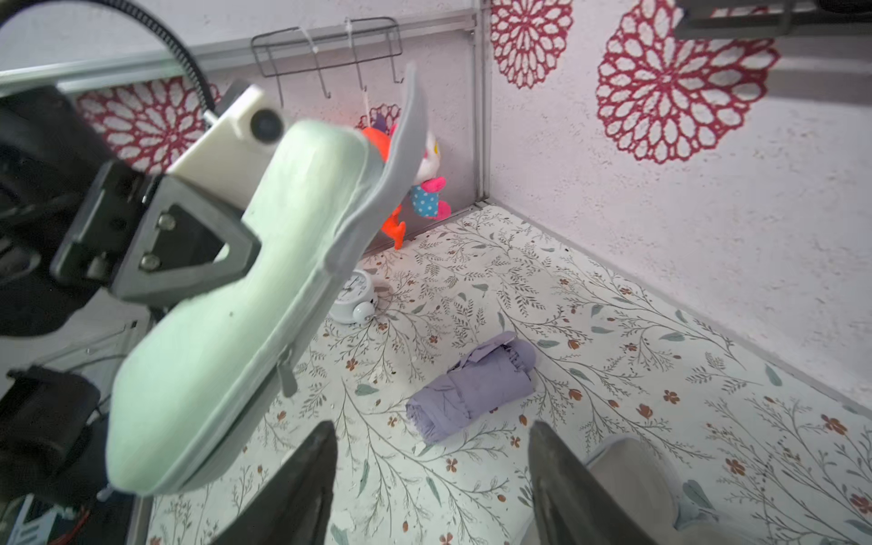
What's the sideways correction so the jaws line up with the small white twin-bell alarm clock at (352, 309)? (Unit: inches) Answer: left: 5 inches
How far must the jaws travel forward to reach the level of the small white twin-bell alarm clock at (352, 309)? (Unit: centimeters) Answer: approximately 35 centimeters
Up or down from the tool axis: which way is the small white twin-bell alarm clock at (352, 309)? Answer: down
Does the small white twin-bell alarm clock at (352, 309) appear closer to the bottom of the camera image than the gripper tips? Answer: no
